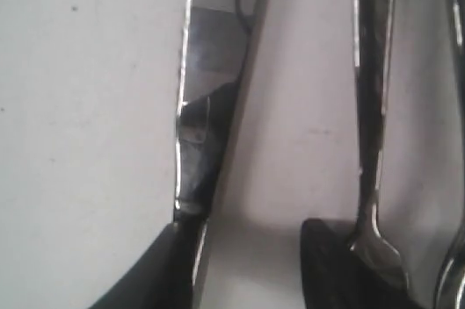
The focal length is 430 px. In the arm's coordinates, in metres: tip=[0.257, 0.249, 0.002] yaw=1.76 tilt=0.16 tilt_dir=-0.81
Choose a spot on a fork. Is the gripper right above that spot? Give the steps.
Fork: at (372, 102)
Going straight down, the gripper lands at: (238, 262)
Gap right in the picture ≈ 0.031 m
Gap up in the picture ≈ 0.049 m
Picture right, in the arm's axes = (cos(yaw), sin(yaw)) = (cos(1.76), sin(1.76)) = (-0.188, 0.982)
Picture up, in the arm's axes = (-sin(yaw), cos(yaw)) = (-0.982, -0.188)
Move = gap right * picture right + gap up * picture up = 0.031 * (-0.188, 0.982) + 0.049 * (-0.982, -0.188) = (-0.054, 0.021) m
Goal = tip + move = (0.257, 0.249) + (-0.054, 0.021) = (0.203, 0.270) m
Length of the move = sqrt((-0.054)^2 + 0.021^2) = 0.058 m
Lined up (within 0.02 m)? 0.058 >= 0.02, so no
